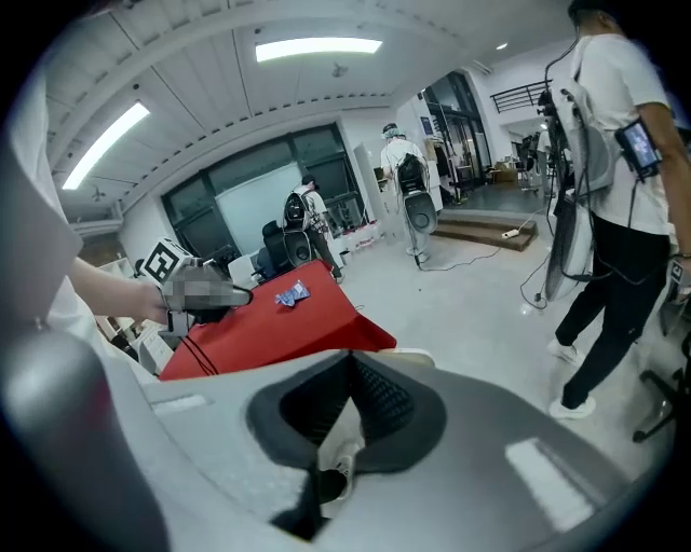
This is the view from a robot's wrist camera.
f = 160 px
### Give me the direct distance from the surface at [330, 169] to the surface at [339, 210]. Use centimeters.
82

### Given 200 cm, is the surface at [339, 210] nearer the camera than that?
No.

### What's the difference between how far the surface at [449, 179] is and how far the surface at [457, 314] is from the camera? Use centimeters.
202

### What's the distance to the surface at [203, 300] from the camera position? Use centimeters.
22

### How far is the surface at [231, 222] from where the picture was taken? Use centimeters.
254

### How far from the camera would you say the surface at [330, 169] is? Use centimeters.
285

